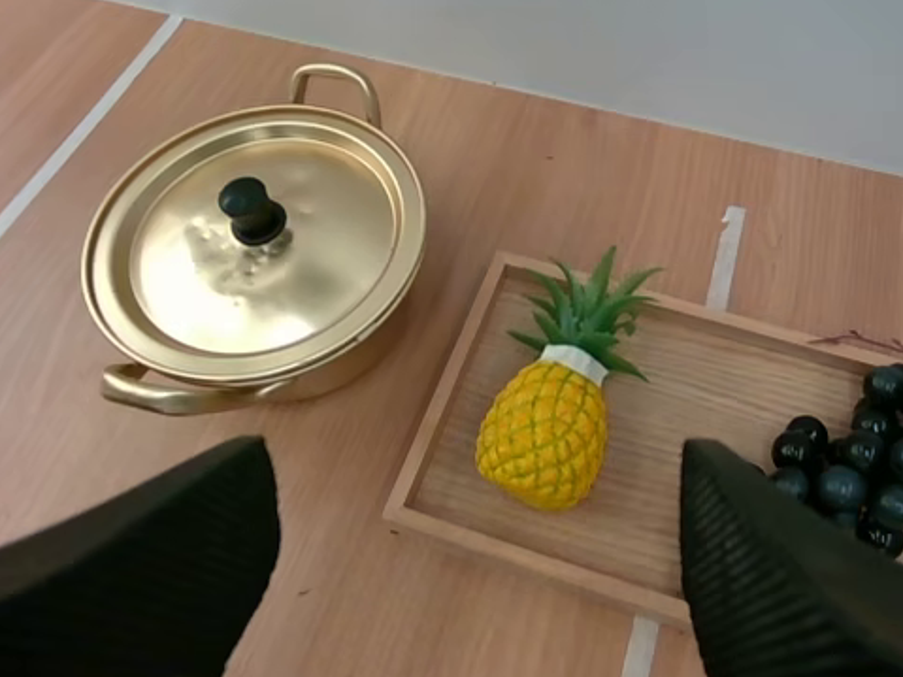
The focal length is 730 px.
Two boxes are each made to snugly fit one item, the pot at pixel (251, 257) or the knob. Which box is made for the pot at pixel (251, 257), the smaller box or the bigger box?
the bigger box
To switch this shot from landscape to portrait, suppose you rotate it a quarter turn to the left, counterclockwise. Would the pineapple then sit below or above the knob?
above
In a largest-first ranking, would it be wrong to place the pot at pixel (251, 257) ahead of the knob?
no
Turn this picture through a full turn: is the knob then on the left or right of it?
left
